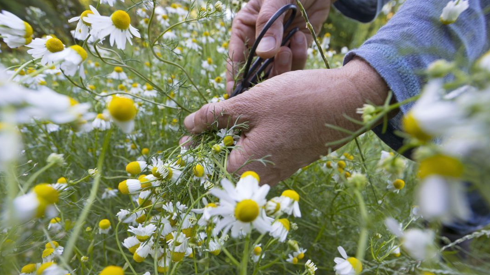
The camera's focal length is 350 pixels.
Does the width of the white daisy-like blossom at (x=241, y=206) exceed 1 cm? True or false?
True
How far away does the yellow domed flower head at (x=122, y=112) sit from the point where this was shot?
13.0 cm
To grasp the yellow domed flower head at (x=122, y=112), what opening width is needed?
1.0 cm
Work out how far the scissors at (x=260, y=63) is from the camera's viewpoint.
28.4 cm
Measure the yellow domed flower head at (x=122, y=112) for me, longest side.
1.4 cm
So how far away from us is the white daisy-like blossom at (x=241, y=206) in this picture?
13.8 cm
